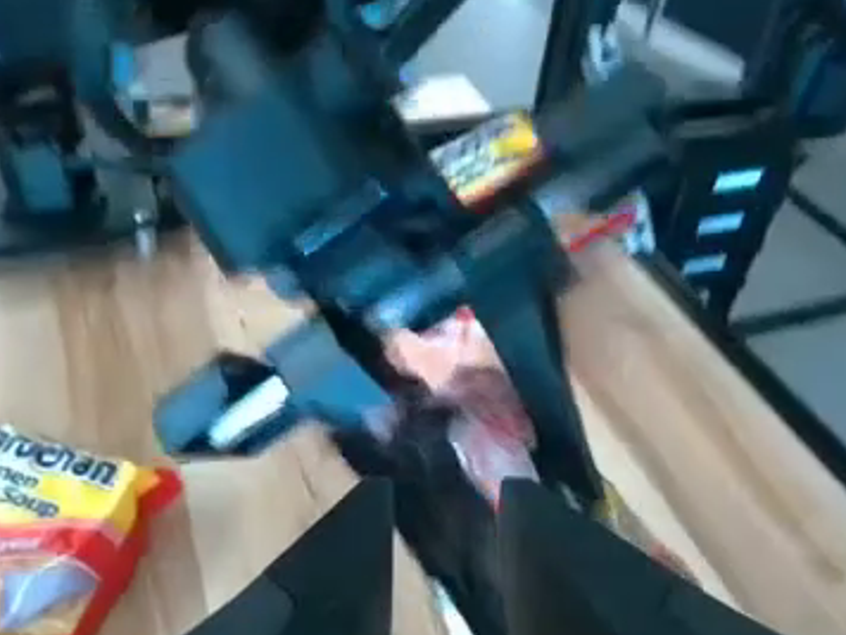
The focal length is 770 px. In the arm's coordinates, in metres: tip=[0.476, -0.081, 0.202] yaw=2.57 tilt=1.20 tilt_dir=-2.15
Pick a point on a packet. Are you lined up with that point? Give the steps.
Packet: pixel (457, 400)
Going straight down, the gripper lands: below the image
Offset right in the image ≈ 0.011 m
Offset up in the image ≈ 0.089 m
Image right, in the arm's axes = (cos(yaw), sin(yaw)) = (cos(2.57), sin(2.57)) = (-0.841, 0.541)
Image up, in the arm's axes = (-sin(yaw), cos(yaw)) = (-0.541, -0.841)
Move = offset right · image right + offset up · image up = 0.011 · (-0.841, 0.541) + 0.089 · (-0.541, -0.841) = (-0.057, -0.069) m
New position = tip + move = (0.476, -0.081) + (-0.057, -0.069) = (0.419, -0.150) m
Length of the move = √((-0.057)² + (-0.069)²) = 0.089 m
Lined up (within 0.02 m)? 0.089 ≥ 0.02, so no
